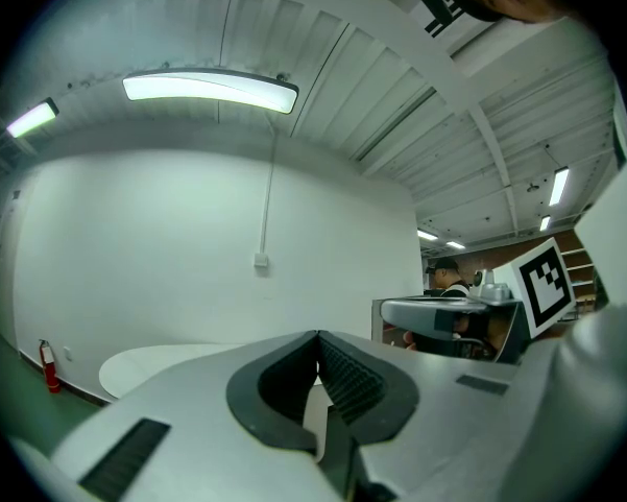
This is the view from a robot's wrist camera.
Input: Is pixel (452,224) further away from the camera than pixel (335,328)? (Y/N)
Output: Y
Input: Camera-to-pixel (307,124) range? Tell me briefly.
Output: The range from the camera to pixel (307,124) is 4.1 ft.
Input: Which is closest to the camera between pixel (200,146) and pixel (376,126)? Tell me briefly.
Output: The nearer to the camera, of pixel (200,146) and pixel (376,126), is pixel (200,146).
